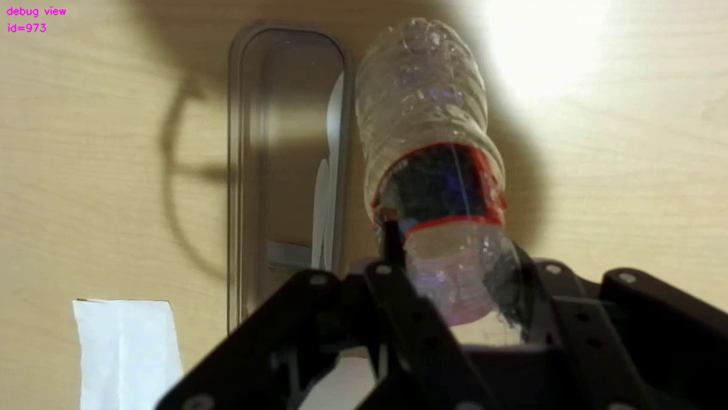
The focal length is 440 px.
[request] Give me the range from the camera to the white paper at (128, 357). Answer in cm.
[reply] Close to 42.6 centimetres.
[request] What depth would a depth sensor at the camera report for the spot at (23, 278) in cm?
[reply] 42.7 centimetres.
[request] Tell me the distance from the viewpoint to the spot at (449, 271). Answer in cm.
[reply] 14.8 centimetres or so.
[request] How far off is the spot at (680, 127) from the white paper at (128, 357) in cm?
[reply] They're about 51.0 centimetres apart.
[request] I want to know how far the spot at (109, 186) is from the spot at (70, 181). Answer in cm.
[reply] It comes to 3.8 centimetres.
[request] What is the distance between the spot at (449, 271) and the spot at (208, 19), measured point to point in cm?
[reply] Close to 29.5 centimetres.
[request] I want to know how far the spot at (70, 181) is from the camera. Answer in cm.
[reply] 39.3 centimetres, roughly.
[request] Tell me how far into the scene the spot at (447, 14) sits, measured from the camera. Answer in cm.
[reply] Roughly 31.3 centimetres from the viewpoint.
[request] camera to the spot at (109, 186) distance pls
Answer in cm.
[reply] It's roughly 38.9 centimetres from the lens.
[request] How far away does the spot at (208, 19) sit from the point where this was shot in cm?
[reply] 34.0 centimetres or so.
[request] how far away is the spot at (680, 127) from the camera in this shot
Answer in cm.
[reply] It's 30.7 centimetres away.
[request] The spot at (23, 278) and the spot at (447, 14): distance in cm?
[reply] ~45.8 centimetres
